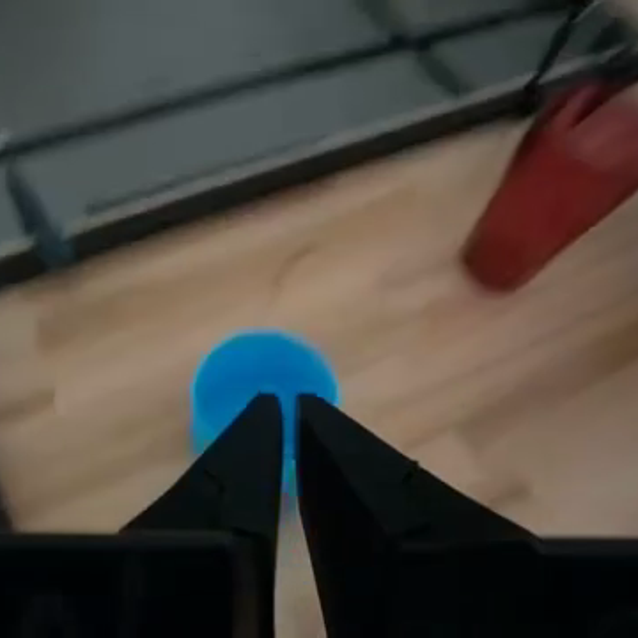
does the tool need to go right to center on the red tumbler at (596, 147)
Yep
Does the direction the gripper faces take it within 5 cm of the blue bin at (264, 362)?
Nope
How far above or below the gripper's pointing line is the red tumbler in the wrist camera image? [cm] Count down as positive.
-3.7
Advance the TCP 10 cm along its approach direction: would it remain short of the blue bin?
Yep
